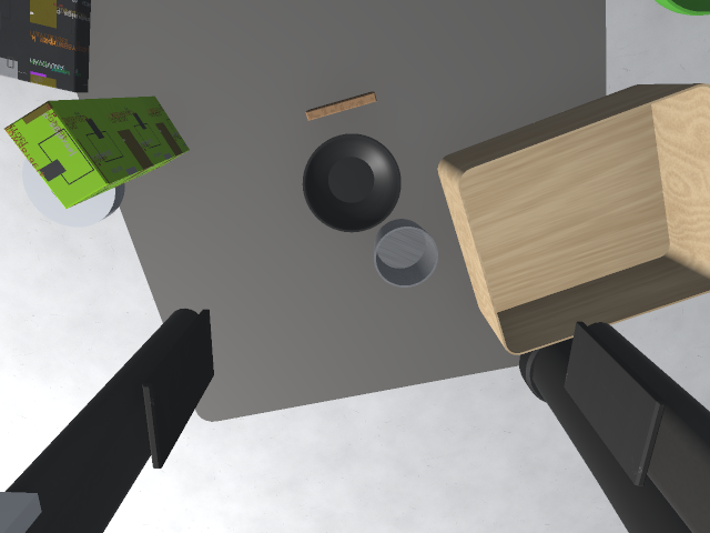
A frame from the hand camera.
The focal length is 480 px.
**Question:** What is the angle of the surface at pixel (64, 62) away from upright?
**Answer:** about 90°

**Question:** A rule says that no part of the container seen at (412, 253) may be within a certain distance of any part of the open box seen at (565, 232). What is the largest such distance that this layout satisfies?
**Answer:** about 24 mm

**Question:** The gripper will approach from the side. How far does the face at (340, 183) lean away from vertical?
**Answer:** about 90°

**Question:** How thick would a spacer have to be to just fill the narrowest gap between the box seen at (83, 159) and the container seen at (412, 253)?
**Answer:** about 170 mm

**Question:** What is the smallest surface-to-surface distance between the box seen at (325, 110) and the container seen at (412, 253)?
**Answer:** about 99 mm

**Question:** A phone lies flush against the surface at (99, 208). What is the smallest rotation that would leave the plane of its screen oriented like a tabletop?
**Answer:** about 0°

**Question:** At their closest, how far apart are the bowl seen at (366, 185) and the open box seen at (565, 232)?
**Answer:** about 35 mm

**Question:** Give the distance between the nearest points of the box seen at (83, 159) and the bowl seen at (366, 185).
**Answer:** about 96 mm

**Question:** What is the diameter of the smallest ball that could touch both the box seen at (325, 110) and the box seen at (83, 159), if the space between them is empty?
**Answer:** about 103 mm

